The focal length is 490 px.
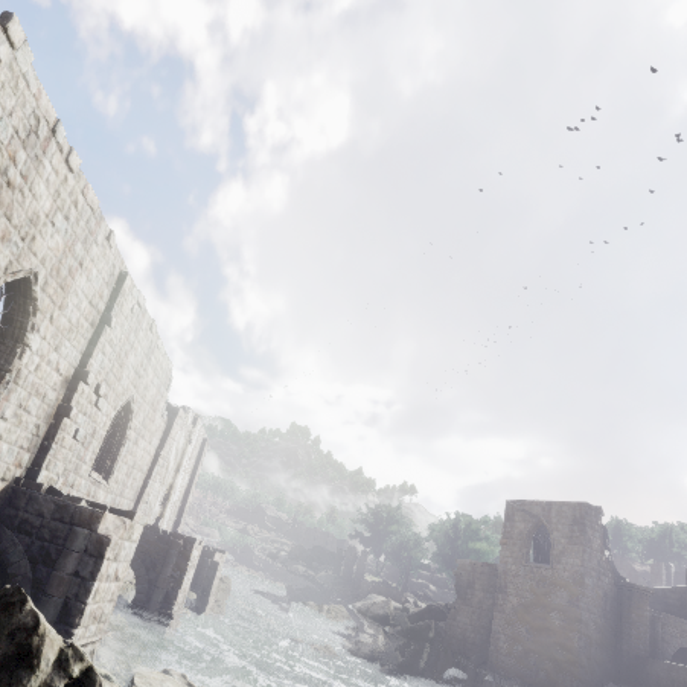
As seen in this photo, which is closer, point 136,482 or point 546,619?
point 136,482

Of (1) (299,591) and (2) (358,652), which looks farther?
(1) (299,591)

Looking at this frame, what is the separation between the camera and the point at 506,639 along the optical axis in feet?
104

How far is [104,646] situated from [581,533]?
29.1 metres

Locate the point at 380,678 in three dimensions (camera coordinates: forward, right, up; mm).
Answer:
(27314, 2042, -19692)

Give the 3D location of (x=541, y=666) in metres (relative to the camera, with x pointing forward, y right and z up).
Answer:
(29.39, 11.85, -19.72)

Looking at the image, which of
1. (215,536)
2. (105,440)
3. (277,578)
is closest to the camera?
(105,440)

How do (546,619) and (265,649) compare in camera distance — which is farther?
(546,619)

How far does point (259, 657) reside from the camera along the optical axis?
22376mm

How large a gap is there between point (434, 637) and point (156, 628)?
1082 inches

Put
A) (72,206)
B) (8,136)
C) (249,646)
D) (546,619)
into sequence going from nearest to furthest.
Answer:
(8,136) < (72,206) < (249,646) < (546,619)

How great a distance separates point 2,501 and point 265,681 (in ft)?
45.4

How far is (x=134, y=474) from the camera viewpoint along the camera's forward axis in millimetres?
19673

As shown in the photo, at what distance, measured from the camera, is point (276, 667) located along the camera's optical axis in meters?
21.7

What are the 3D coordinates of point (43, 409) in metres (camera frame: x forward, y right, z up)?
(11.70, -7.75, -1.71)

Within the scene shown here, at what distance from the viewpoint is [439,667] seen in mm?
31328

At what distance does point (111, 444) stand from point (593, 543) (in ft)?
98.0

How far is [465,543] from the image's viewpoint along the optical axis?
221 feet

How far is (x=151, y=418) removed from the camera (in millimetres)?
20130

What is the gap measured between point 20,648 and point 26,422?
256 inches

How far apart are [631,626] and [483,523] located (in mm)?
37485

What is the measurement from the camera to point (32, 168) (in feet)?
31.2

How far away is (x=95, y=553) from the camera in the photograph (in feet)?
34.6
